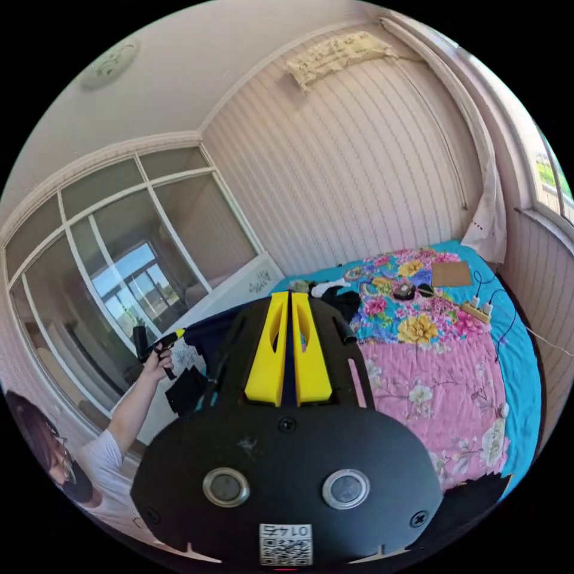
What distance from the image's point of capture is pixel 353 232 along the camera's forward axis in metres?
1.676

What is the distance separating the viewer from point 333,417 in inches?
1.78

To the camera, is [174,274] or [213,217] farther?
[213,217]

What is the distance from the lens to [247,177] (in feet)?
5.799

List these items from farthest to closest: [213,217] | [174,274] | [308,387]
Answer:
1. [213,217]
2. [174,274]
3. [308,387]

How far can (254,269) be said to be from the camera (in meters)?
2.104

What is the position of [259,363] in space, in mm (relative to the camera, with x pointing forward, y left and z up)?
(70, 13, -31)

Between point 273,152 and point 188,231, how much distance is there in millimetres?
1308

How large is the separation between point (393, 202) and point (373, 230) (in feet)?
1.184

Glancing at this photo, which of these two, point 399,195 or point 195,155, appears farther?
point 195,155

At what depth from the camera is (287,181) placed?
1.633 meters

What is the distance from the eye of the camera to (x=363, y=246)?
1.716 meters

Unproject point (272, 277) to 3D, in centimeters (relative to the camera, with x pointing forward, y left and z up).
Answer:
(227.4, 21.2, 21.2)

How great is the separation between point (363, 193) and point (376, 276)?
84.0 centimetres

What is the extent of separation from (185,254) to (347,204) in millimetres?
1750

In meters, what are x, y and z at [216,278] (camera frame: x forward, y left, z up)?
(1.813, 0.814, 0.163)

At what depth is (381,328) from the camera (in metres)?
0.892

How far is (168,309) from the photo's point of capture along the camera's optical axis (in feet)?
4.584

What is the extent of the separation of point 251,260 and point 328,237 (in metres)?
1.070

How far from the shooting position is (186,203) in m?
1.618

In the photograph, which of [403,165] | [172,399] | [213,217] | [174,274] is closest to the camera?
[172,399]

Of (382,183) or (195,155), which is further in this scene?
(195,155)

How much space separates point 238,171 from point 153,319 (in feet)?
6.467
